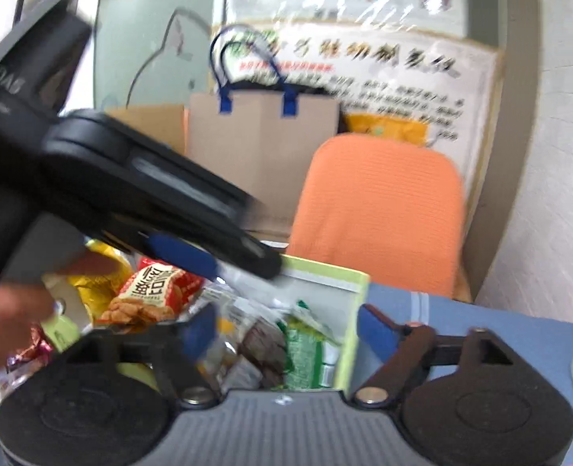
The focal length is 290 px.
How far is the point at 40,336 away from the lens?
214 millimetres

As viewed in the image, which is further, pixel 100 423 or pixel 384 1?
pixel 384 1

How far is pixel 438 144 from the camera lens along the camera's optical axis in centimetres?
81.6

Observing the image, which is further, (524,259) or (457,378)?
(524,259)

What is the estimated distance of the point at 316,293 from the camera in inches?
10.77

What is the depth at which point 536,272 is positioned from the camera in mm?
557

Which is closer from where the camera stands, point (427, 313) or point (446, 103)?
point (427, 313)

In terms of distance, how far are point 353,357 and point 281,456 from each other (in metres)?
0.145

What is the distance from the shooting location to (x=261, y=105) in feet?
2.361

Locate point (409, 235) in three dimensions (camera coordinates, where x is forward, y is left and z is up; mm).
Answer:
(585, -255, -5)

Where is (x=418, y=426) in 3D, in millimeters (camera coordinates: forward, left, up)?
(43, -25, -36)

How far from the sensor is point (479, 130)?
0.743 meters

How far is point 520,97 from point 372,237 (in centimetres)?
67.7

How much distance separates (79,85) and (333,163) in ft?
5.329

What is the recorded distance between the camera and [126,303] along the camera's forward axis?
9.35 inches

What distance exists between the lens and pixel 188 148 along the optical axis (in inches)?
32.11

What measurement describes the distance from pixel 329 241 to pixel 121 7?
1.485 m

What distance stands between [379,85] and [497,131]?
399mm

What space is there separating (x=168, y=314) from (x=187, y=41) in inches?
45.96

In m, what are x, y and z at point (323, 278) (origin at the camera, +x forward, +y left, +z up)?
(0.266, -0.033, -0.041)

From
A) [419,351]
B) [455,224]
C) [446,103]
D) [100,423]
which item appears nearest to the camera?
[100,423]

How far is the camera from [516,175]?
2.411ft

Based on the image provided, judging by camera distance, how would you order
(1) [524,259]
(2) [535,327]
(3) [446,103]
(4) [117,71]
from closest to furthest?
(2) [535,327] < (1) [524,259] < (3) [446,103] < (4) [117,71]
